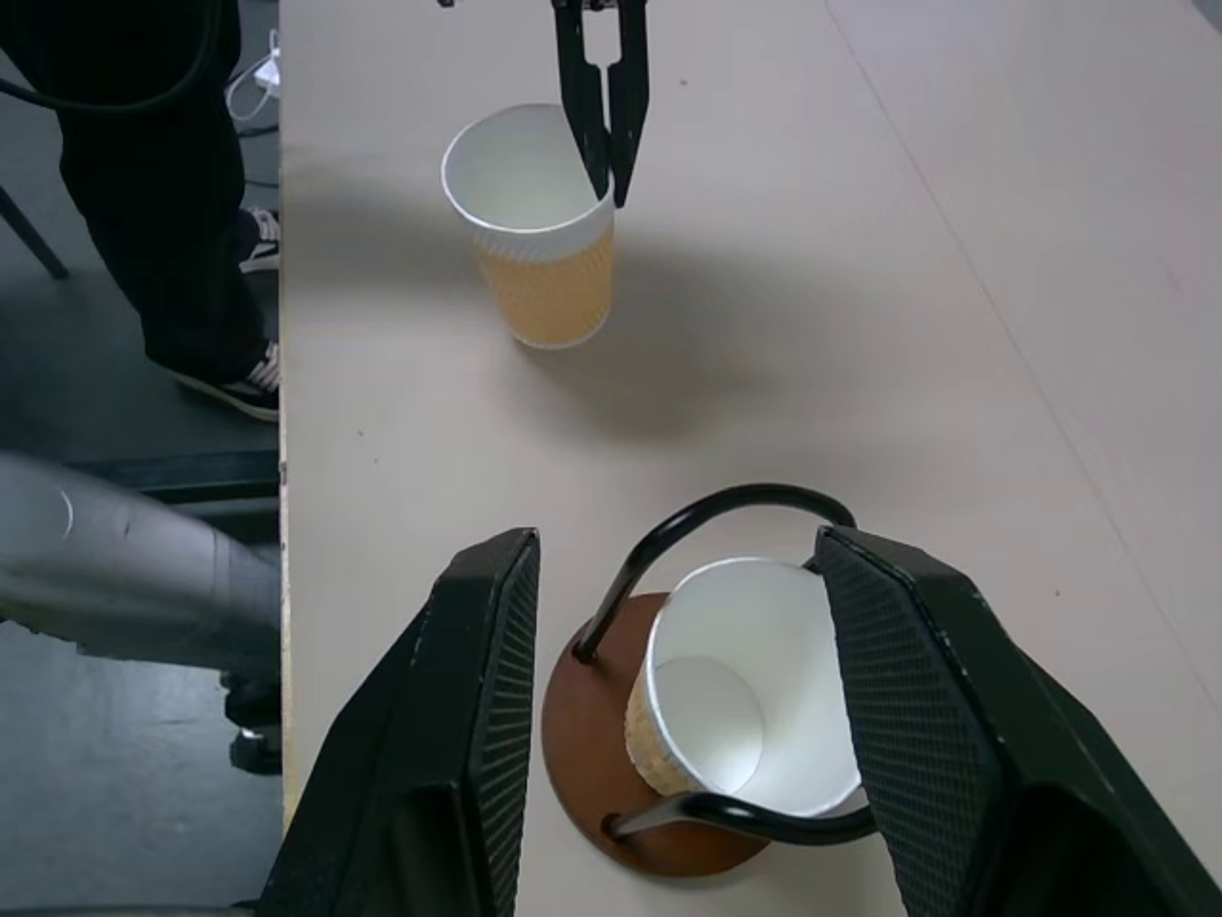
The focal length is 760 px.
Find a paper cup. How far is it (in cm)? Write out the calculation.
Pixel: (516, 180)
Opposite edges: (493, 114), (592, 334)
Size in pixels = sqrt((592 - 493)^2 + (334 - 114)^2) = 241 px
Real size ≈ 10.8 cm
Depth = focal length * real size / size in pixels = 760 * 10.8 / 241 = 34.1 cm
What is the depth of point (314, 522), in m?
0.320
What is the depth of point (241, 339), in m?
1.041
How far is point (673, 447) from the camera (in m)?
0.355
